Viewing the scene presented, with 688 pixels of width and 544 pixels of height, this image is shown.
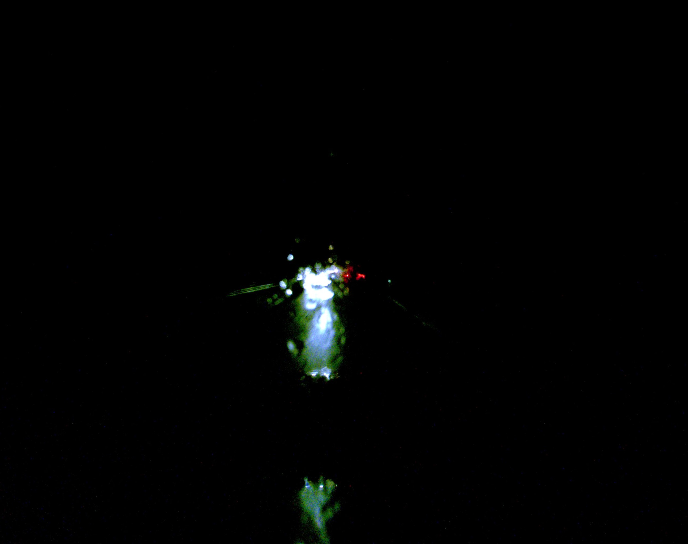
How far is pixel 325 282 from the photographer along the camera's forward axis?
25.8 m

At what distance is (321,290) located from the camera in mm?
25637

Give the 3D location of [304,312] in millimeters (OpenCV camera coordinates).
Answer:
(-1575, 1496, 9206)

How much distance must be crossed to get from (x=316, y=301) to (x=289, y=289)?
11.1 m

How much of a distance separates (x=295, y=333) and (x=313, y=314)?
2.25 metres

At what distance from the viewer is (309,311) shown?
9543 mm

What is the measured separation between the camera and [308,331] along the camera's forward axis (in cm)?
648

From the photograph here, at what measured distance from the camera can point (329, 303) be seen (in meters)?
11.8

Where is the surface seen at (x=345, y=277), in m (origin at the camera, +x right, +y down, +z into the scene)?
(-0.41, 0.81, 31.28)

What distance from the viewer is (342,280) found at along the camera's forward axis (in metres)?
31.2

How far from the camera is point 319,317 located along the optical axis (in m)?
7.99

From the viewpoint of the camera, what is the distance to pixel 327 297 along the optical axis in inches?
560

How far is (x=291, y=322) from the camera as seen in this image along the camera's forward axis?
24.1 ft

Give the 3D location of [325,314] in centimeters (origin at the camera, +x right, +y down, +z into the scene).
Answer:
(-81, 148, 883)
